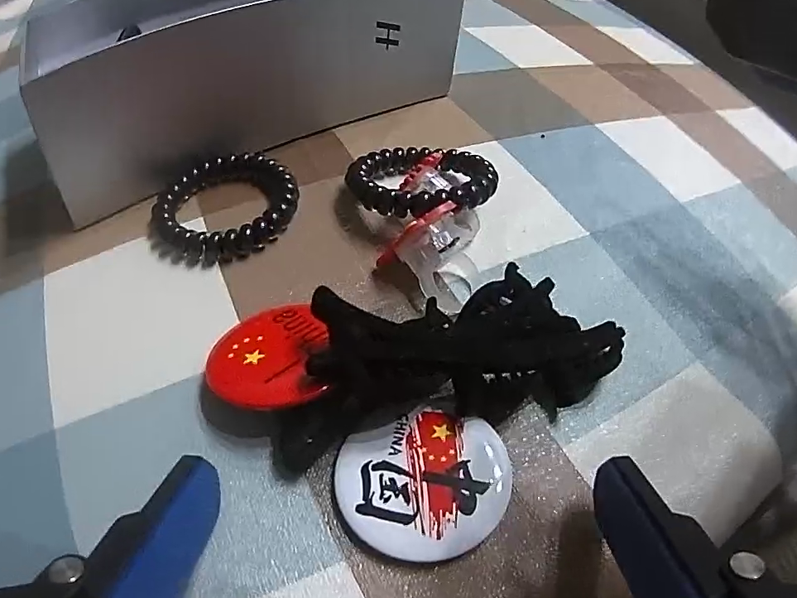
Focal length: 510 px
Q1. In standard image coordinates, where y grows downward, which of the red badge seen at (260, 361) or the white badge seen at (424, 484) has the larger y value?
A1. The white badge

Q2. Moving a pointer leftward across the image, is the red badge seen at (260, 361) reached after the white badge seen at (424, 484)?
A2. Yes

Q3. If this photo were printed on clear film and viewed from the back, would the red badge seen at (260, 361) be on the right or left of the white badge seen at (424, 484)?
A3. Right

Q4. Does the right side of the frame lie nearer to the grey open box seen at (240, 55) than the left side does?
A4. No

Q5. If the image were rotated a full 360 degrees, which side would the grey open box seen at (240, 55) be on, right or left?
A5. Left

